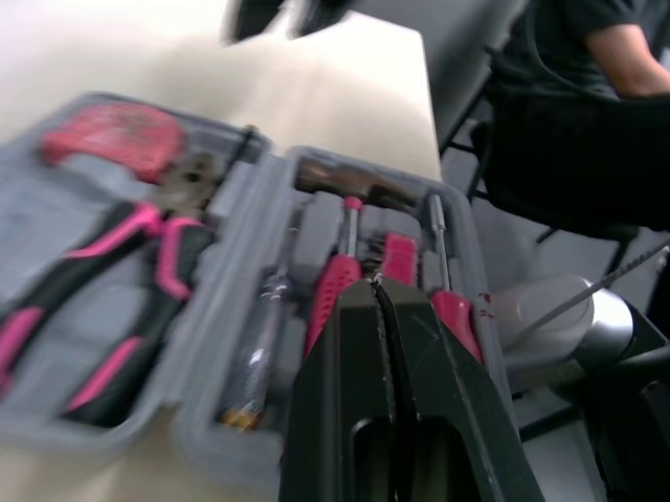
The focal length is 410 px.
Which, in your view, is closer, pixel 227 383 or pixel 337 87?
pixel 227 383

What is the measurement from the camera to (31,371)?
0.127 metres

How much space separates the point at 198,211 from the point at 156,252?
0.031 m

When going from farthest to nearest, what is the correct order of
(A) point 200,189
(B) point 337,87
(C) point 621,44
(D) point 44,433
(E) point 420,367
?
(C) point 621,44
(B) point 337,87
(A) point 200,189
(D) point 44,433
(E) point 420,367

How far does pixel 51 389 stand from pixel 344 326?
11.0 centimetres

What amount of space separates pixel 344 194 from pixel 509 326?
0.693ft

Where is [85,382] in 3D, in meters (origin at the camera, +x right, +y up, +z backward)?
(-0.082, -0.041, -0.131)

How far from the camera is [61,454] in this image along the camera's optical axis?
12.9cm

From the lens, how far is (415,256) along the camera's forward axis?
0.208 meters

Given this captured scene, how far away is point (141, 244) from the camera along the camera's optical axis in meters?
0.179

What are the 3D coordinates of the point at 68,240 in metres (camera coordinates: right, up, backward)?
(-0.114, 0.006, -0.170)

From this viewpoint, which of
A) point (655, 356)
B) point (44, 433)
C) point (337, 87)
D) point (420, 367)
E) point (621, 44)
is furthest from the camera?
point (621, 44)

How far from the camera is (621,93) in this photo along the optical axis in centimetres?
82.8

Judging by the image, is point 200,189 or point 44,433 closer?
point 44,433

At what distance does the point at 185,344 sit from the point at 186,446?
1.37 inches

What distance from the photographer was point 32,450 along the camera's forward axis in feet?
0.419

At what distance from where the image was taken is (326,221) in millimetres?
222

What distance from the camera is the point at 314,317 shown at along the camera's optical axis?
0.172 metres

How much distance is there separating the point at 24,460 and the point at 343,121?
11.76 inches

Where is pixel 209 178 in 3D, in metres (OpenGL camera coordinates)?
(-0.070, 0.041, -0.220)

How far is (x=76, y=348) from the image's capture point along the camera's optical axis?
0.452ft

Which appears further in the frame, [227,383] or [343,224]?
[343,224]

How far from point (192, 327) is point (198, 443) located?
0.041 m
